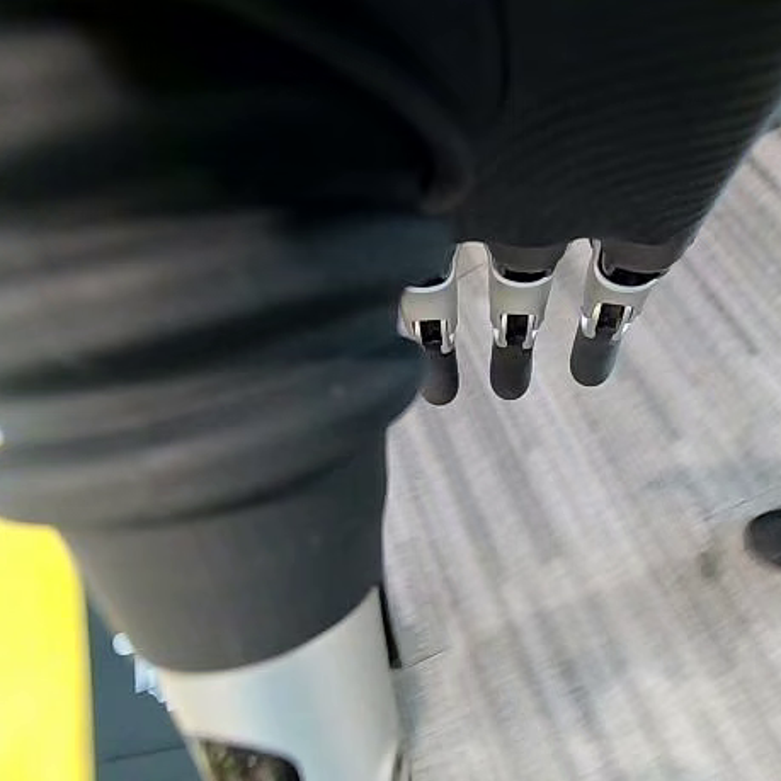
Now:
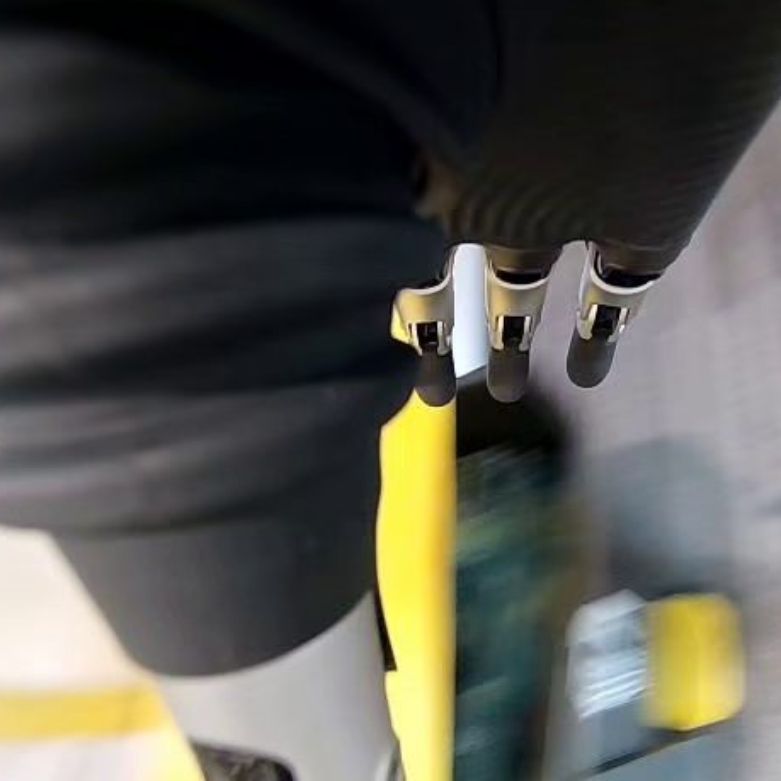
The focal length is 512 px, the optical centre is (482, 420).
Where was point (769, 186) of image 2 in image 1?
hidden
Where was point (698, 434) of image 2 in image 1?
hidden
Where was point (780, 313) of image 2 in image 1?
hidden
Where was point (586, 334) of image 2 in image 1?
on the gripper
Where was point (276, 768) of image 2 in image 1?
on the gripper
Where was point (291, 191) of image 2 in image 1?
on the gripper
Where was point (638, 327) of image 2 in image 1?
hidden
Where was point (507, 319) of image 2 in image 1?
on the gripper
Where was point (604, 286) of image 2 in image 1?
on the gripper
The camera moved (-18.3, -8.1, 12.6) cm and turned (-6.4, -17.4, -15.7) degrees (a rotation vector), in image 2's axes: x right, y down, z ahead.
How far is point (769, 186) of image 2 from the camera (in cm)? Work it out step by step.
Match in image 1: hidden, so can't triangulate
Depth by eye ~ 66.4 cm
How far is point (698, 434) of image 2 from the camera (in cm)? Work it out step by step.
Match in image 1: hidden, so can't triangulate
Depth by eye ~ 62.4 cm
